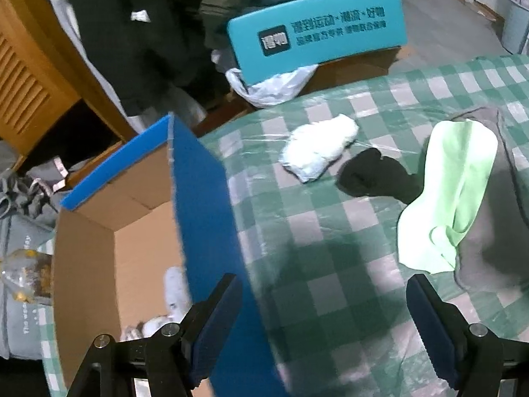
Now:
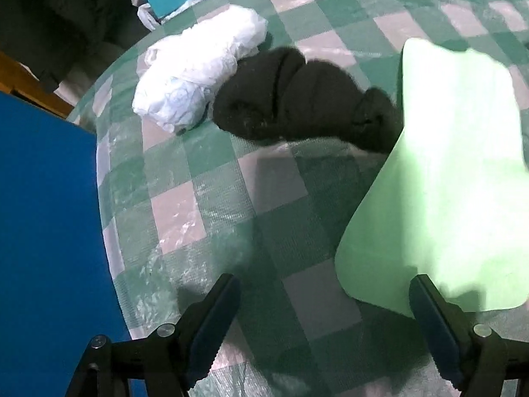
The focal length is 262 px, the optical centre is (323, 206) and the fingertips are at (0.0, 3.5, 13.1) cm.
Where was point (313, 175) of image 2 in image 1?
[381, 214]
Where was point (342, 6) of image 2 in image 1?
[394, 118]
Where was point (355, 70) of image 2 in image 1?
[402, 161]
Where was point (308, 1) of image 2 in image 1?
[375, 112]
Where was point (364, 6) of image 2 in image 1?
[407, 119]
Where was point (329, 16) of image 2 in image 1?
[387, 125]
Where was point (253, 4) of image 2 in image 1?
[344, 110]
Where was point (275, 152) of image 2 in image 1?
[362, 201]
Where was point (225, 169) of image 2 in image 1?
[335, 206]
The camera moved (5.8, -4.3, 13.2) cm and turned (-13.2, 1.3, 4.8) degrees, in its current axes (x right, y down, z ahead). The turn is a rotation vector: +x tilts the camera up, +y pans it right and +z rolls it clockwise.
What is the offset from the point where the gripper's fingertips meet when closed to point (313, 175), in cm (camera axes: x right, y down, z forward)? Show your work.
Match in image 1: (381, 214)
Lens distortion: small
Corrected for the turn = (381, 214) rotated by (13.2, -1.3, -4.8) degrees = (374, 148)
Shift in x = 374 - 313 = 61 px
Pixels from centre = 374 - 323 = 51 px
Depth = (focal length * move right - pixels from centre * move ahead) / shift = (262 * 5.8 - 51 * 13.2) / 61 = (1519.6 - 673.2) / 61 = 846.4 / 61 = 13.9 cm
Right of the camera = (x - centre x) * depth / focal length = (313 - 323) * 13.9 / 262 = -0.5 cm
Down from the camera = (y - centre y) * depth / focal length = (175 - 206) * 13.9 / 262 = -1.6 cm
Offset = (right, down, depth) - fingertips = (-0.5, -1.6, 13.9) - (0.0, 3.5, 13.1) = (-0.5, -5.1, 0.8) cm
Is that point where the fingertips would close? no
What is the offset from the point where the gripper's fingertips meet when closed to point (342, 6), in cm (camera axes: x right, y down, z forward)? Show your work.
Match in image 1: (394, 118)
Lens distortion: too large to triangulate
Depth ≈ 14.9 cm
Right of the camera ≈ 1.4 cm
Down from the camera ≈ -14.5 cm
Offset = (right, down, depth) - fingertips = (1.4, -14.5, 14.9) - (0.0, 3.5, 13.1) = (1.4, -18.0, 1.8) cm
Is that point where the fingertips would close? no
